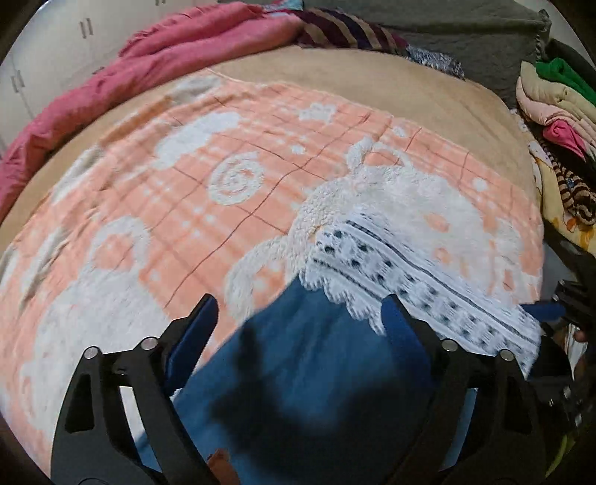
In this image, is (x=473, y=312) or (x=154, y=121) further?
(x=154, y=121)

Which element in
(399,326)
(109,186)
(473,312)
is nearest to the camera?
(399,326)

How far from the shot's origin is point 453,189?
21.2 cm

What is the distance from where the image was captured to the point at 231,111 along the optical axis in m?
0.311

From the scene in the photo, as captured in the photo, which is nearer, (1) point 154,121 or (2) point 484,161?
(2) point 484,161

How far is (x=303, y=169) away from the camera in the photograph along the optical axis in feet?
0.760

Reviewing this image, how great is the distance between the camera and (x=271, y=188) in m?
0.218

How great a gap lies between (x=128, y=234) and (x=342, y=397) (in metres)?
0.243

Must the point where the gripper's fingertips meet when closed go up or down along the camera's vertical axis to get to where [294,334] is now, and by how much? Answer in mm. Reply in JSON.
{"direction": "down", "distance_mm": 25}

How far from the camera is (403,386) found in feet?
0.362

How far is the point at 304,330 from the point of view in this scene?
0.136 metres

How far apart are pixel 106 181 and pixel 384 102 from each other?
0.464 m

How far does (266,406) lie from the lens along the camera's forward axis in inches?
4.33

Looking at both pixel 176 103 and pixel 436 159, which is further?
pixel 176 103

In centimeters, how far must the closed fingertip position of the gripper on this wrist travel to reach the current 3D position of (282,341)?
3.0

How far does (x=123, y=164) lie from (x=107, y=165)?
41 millimetres

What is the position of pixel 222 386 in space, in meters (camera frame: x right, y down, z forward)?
(-0.047, 0.091, 0.117)

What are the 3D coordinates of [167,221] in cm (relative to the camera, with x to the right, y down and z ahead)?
(-13.1, -1.8, 20.4)

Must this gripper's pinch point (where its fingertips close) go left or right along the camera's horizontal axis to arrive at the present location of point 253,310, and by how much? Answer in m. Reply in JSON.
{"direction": "left", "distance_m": 0.031}

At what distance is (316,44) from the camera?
2.063 feet

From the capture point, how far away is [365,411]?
10.5cm

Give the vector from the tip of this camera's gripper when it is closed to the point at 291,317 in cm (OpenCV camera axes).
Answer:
(-0.4, 1.5, 1.0)

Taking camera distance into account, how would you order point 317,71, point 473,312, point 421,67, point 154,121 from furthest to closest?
point 421,67
point 317,71
point 154,121
point 473,312

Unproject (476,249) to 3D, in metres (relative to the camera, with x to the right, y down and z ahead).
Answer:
(0.169, 0.009, 0.170)

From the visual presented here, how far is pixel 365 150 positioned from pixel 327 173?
0.065 m

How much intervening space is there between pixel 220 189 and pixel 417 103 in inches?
15.46

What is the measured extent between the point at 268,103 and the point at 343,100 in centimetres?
12.3
